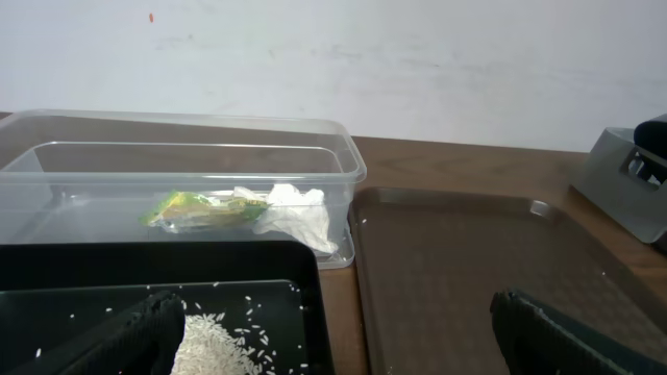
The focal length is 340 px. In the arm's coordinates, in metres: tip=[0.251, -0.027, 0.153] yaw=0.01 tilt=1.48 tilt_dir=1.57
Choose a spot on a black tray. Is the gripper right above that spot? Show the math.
Black tray: at (64, 280)
Going straight down, the gripper lands: below the image
Gap right in the image ≈ -0.204 m
Gap up in the image ≈ 0.130 m
Image right, in the arm's axes = (cos(yaw), sin(yaw)) = (cos(0.01), sin(0.01)) = (1.000, 0.010)
Image up, in the arm's axes = (-sin(yaw), cos(yaw)) = (-0.010, 1.000)
Move = gap right × image right + gap up × image up = -0.204 × (1.000, 0.010) + 0.130 × (-0.010, 1.000) = (-0.205, 0.128) m
Target = tip + move = (0.251, -0.027) + (-0.205, 0.128) = (0.046, 0.101) m
Distance to move = √((-0.205)² + 0.128²) = 0.242 m
Lined up (within 0.02 m)? 0.242 ≥ 0.02, so no
